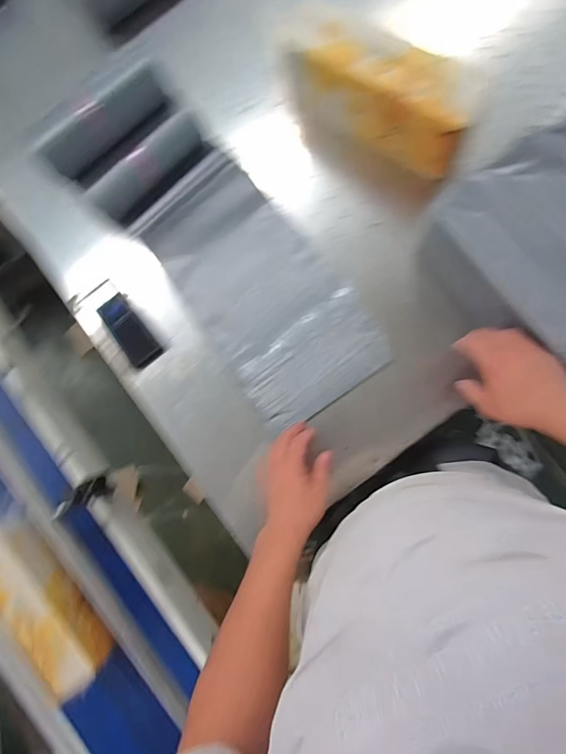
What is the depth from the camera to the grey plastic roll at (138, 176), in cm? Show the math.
Opposite edges: (98, 209), (196, 123)
Real span across the line of sight ≈ 22.5 cm
Span in pixels = √((196 - 98)² + (209 - 123)²) = 130 px
Focal length ≈ 410 px
Depth = focal length · real span / span in pixels = 410 · 22.5 / 130 = 71.0 cm
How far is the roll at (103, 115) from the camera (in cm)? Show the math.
Opposite edges: (49, 164), (157, 70)
Real span across the line of sight ≈ 22.4 cm
Span in pixels = √((157 - 49)² + (164 - 70)²) = 143 px
Depth = focal length · real span / span in pixels = 410 · 22.4 / 143 = 64.2 cm
